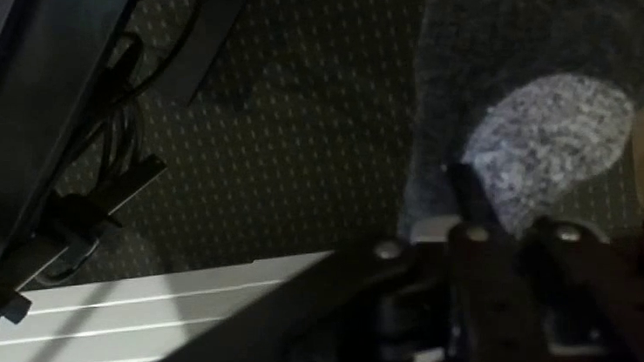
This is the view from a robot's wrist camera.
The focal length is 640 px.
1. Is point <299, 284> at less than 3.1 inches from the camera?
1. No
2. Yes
1
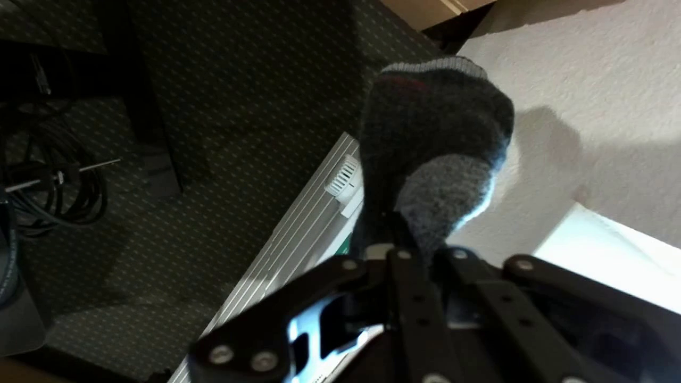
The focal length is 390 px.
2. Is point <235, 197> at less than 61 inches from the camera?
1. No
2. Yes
2
